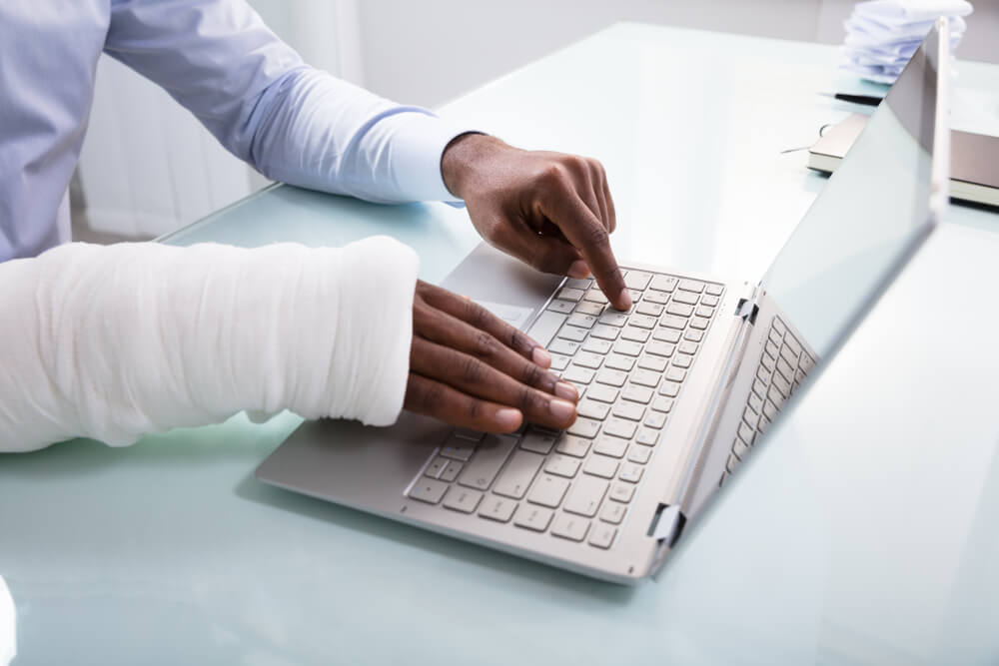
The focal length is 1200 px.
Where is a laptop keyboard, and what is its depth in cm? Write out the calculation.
Position in the image: (605, 423)
Opposite edges: (492, 519), (695, 283)
Span in pixels = sqrt((695 - 492)^2 + (519 - 283)^2) = 311 px
Physical span: about 17.9 cm
Distance = focal length * physical span / span in pixels = 1200 * 17.9 / 311 = 69.1 cm
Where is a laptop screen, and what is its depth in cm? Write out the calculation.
Position in the image: (867, 210)
Opposite edges: (804, 335), (945, 24)
Span in pixels = sqrt((945 - 804)^2 + (335 - 24)^2) = 341 px
Physical span: about 19.0 cm
Distance = focal length * physical span / span in pixels = 1200 * 19.0 / 341 = 66.9 cm
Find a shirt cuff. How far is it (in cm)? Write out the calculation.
Position in the image: (422, 156)
Opposite edges: (422, 113), (423, 200)
Span in pixels = sqrt((423 - 422)^2 + (200 - 113)^2) = 87 px
Physical span: about 7.1 cm
Distance = focal length * physical span / span in pixels = 1200 * 7.1 / 87 = 97.9 cm
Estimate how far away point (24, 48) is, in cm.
89.6
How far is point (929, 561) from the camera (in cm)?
64.8
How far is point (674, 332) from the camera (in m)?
0.795
